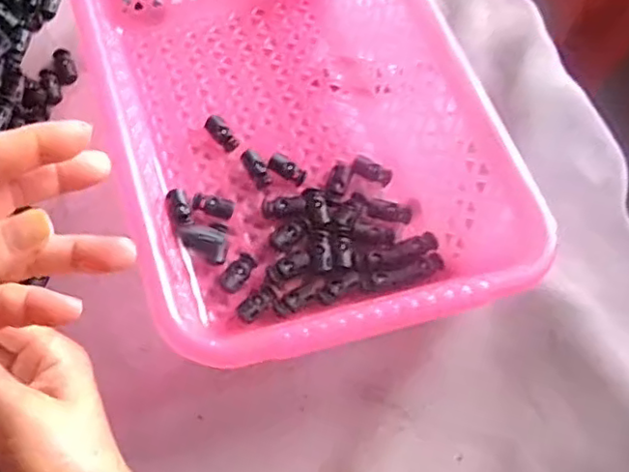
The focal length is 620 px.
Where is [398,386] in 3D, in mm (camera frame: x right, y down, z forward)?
(44, 87, 382)

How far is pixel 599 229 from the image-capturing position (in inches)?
17.89

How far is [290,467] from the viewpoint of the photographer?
354 mm

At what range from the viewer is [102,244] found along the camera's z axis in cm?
24.3

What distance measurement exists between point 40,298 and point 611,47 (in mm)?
935

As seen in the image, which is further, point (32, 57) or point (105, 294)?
point (32, 57)

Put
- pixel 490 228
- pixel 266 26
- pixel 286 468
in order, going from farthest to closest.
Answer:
pixel 266 26, pixel 490 228, pixel 286 468

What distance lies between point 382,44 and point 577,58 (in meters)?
0.66

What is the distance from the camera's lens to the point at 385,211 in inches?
16.83

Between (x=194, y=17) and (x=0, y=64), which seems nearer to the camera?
(x=0, y=64)

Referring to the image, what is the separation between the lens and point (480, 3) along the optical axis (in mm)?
535

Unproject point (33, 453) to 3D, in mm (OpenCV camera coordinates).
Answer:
(-121, 95, 250)

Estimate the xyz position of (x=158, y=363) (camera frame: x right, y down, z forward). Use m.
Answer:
(-0.094, 0.077, 0.364)

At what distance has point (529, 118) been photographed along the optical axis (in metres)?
0.49

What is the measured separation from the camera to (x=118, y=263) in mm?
246

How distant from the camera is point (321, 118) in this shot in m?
0.46

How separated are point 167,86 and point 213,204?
0.10 metres

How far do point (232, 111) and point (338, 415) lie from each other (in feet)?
0.72

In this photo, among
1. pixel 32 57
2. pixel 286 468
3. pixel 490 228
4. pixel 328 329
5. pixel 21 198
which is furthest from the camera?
pixel 32 57

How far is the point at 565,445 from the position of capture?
0.40 m

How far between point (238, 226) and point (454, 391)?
0.16 m

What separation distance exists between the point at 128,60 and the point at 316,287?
0.712 feet
